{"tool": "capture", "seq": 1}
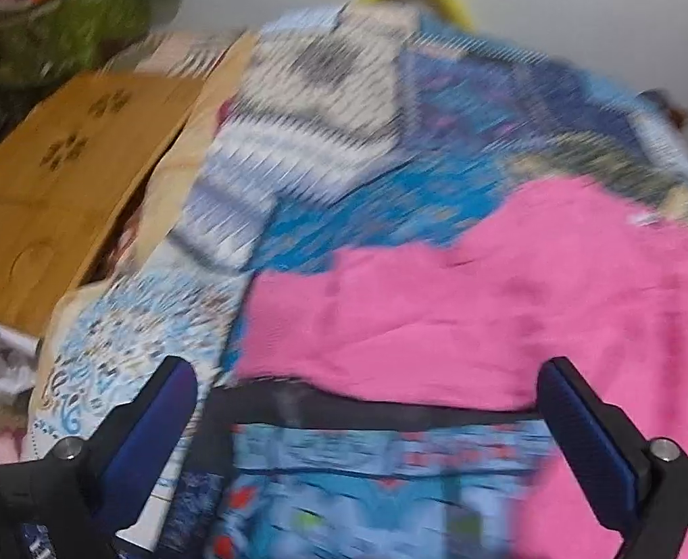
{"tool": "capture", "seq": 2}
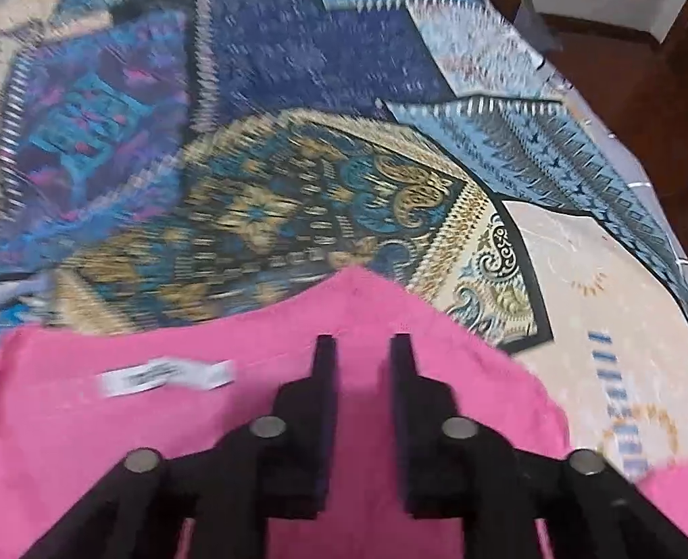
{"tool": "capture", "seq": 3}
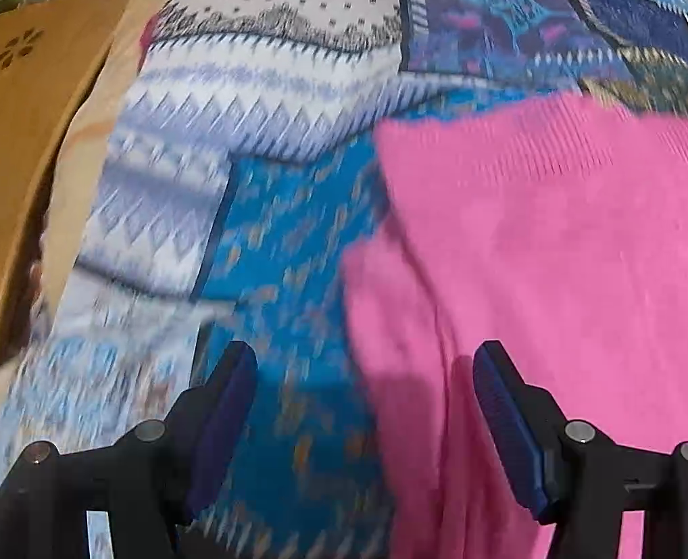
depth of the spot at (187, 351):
19.0 cm.
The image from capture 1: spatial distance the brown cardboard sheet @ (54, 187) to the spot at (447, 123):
51.9 cm.
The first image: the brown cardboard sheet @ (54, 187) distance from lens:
43.4 cm.
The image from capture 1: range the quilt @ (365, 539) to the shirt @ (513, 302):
16.4 cm.
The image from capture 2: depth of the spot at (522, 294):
18.4 cm.
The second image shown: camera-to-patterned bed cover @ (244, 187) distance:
20.1 cm.
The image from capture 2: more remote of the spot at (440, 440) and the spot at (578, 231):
The spot at (578, 231).
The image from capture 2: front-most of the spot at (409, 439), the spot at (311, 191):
The spot at (409, 439).
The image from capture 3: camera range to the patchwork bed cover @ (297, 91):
29.7 cm.
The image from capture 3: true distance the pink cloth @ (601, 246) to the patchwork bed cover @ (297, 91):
24.5 cm.
